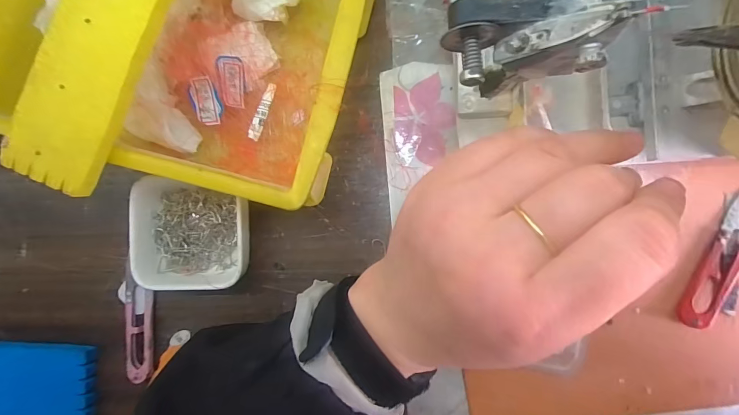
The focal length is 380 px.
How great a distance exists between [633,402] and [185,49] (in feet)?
1.342

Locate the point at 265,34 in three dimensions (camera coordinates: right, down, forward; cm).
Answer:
(-7.7, -12.8, 27.7)

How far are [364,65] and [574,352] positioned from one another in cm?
25.8

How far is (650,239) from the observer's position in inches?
4.21

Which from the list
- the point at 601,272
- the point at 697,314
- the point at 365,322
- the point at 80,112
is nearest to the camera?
the point at 601,272

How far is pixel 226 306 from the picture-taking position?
0.967 feet

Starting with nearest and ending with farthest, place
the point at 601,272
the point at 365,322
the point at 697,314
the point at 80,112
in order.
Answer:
the point at 601,272 < the point at 365,322 < the point at 80,112 < the point at 697,314

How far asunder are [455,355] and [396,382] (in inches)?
2.11

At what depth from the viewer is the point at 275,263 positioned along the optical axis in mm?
288

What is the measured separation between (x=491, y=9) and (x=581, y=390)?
25.9 centimetres

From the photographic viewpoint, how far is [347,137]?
287mm

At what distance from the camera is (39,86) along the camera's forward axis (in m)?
0.207

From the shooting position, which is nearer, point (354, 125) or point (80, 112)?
point (80, 112)

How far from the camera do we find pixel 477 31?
15.7cm

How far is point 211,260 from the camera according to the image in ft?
0.932

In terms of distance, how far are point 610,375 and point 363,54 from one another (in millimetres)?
293

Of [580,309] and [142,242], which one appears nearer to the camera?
[580,309]

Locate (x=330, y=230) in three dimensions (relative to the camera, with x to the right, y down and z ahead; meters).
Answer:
(-0.031, 0.018, 0.295)

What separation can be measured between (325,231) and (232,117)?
0.362 ft

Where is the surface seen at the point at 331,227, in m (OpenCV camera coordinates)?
(-0.030, 0.015, 0.295)

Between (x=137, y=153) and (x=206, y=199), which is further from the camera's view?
(x=206, y=199)

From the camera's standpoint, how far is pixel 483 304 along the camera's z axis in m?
0.124

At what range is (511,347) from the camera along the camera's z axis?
4.98 inches
